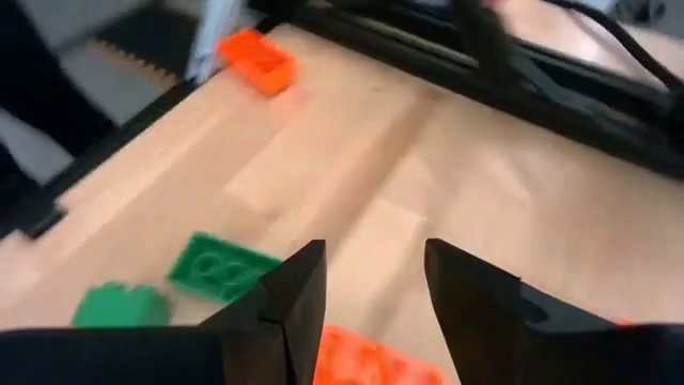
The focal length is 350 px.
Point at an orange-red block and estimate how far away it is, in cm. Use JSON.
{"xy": [368, 358], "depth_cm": 17.3}
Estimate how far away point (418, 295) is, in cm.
20.5
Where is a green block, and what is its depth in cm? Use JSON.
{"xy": [222, 266], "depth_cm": 19.0}
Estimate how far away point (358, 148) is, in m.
0.266
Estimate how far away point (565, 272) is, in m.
0.217
